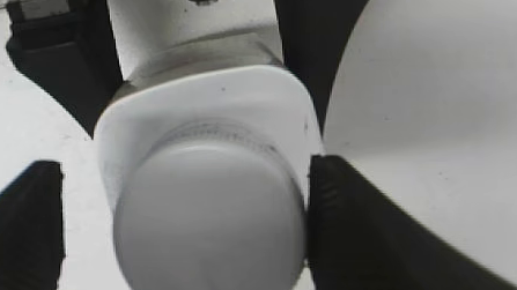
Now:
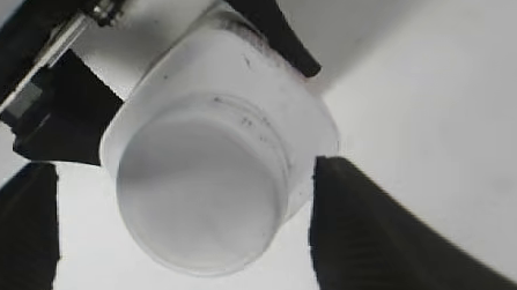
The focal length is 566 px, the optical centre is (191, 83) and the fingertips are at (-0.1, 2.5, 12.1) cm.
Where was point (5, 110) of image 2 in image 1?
[17, 2]
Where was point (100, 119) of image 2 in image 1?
[104, 74]
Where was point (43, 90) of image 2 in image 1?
[71, 10]
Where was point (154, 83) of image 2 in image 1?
[206, 88]
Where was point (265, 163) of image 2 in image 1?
[296, 246]
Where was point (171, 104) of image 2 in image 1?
[219, 125]
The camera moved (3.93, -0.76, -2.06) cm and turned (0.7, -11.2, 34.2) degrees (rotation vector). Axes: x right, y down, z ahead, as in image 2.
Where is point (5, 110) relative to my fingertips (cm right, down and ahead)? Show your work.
In image 1: (17, 2)
Lens distortion: small
Corrected for the turn = (17, 2) rotated by (-0.7, 11.2, -34.2) degrees = (114, 88)
Disparity in x = 114 − 5 = 109 px
Pixels from centre = 114 − 191 = -77 px
Depth = (focal length × move right − pixels from centre × move ahead) / disparity = (566 × 3.93 − (-77) × (-2.06)) / 109 = (2224.38 − 158.62) / 109 = 2065.76 / 109 = 19.0 cm
Right of the camera = (x − centre x) × depth / focal length = (5 − 191) × 19.0 / 566 = -6.2 cm
Down from the camera = (y − centre y) × depth / focal length = (110 − 83) × 19.0 / 566 = 0.9 cm
Offset = (right, down, depth) − fingertips = (-6.2, 0.9, 19.0) − (-0.1, 2.5, 12.1) = (-6.1, -1.6, 6.9) cm
Would closing now pinch that exact spot? no
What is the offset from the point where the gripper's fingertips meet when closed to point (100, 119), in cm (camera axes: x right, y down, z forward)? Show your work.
In image 1: (104, 74)
Lens distortion: small
Corrected for the turn = (104, 74) rotated by (-0.7, 11.2, -34.2) degrees = (221, 99)
Disparity in x = 221 − 100 = 121 px
Pixels from centre = 221 − 191 = 30 px
Depth = (focal length × move right − pixels from centre × move ahead) / disparity = (566 × 3.93 − 30 × (-2.06)) / 121 = (2224.38 − (-61.8)) / 121 = 2286.18 / 121 = 18.9 cm
Right of the camera = (x − centre x) × depth / focal length = (100 − 191) × 18.9 / 566 = -3.0 cm
Down from the camera = (y − centre y) × depth / focal length = (119 − 83) × 18.9 / 566 = 1.2 cm
Offset = (right, down, depth) − fingertips = (-3.0, 1.2, 18.9) − (-0.1, 2.5, 12.1) = (-2.9, -1.3, 6.8) cm
Would closing now pinch that exact spot? no
